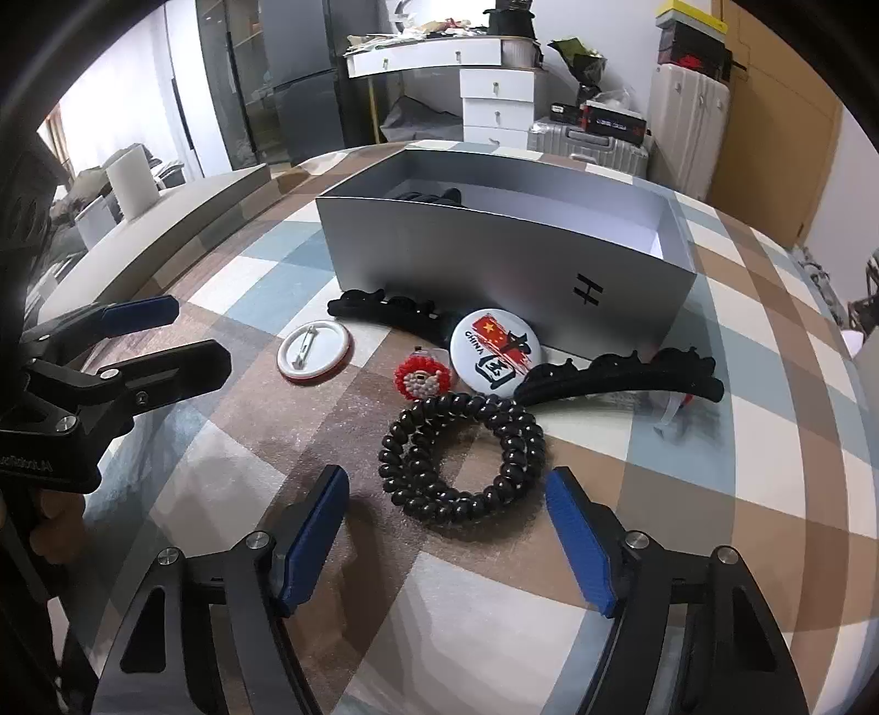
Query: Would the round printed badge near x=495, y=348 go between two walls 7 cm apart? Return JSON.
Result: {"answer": true}
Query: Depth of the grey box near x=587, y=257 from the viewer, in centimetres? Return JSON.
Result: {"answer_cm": 11.8}
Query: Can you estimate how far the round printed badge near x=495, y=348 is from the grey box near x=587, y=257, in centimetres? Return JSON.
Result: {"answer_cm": 5.6}
